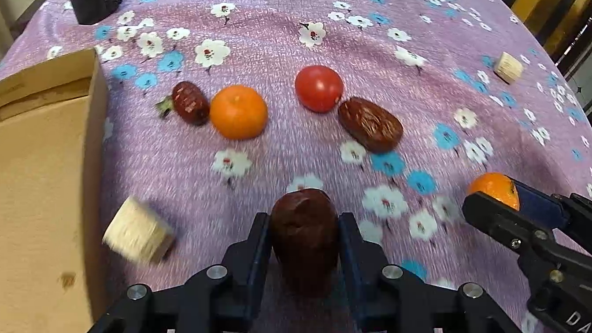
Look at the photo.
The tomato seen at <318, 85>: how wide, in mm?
about 31mm
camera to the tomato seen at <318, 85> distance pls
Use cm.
about 16cm
